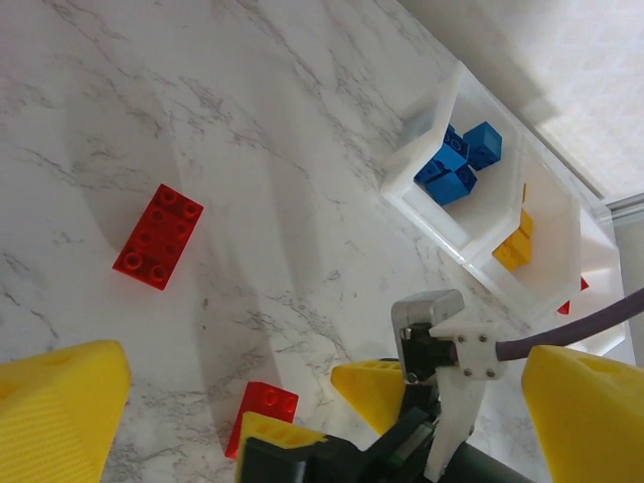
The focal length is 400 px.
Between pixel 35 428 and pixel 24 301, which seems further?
pixel 24 301

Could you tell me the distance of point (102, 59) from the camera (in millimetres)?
275

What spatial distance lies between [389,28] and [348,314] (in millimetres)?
385

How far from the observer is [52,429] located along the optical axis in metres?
0.068

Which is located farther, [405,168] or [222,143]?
[405,168]

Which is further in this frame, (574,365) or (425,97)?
(425,97)

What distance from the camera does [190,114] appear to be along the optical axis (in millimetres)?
304

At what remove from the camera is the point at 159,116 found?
0.288m

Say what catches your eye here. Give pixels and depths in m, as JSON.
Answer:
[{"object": "longer red lego", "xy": [158, 236], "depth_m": 0.243}, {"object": "tray", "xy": [433, 136], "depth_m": 0.358}]

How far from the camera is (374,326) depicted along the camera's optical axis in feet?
1.153

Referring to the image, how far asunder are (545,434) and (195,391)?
214 mm

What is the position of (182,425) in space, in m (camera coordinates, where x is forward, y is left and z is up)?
(0.239, 0.084, -0.113)

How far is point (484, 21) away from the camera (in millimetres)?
569

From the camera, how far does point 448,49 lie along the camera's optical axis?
0.615 m

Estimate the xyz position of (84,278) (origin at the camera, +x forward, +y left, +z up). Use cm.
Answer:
(23.1, 14.0, -2.3)

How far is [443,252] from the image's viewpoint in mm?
440

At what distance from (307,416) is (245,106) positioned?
0.836 feet

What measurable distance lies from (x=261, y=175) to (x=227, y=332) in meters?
0.130
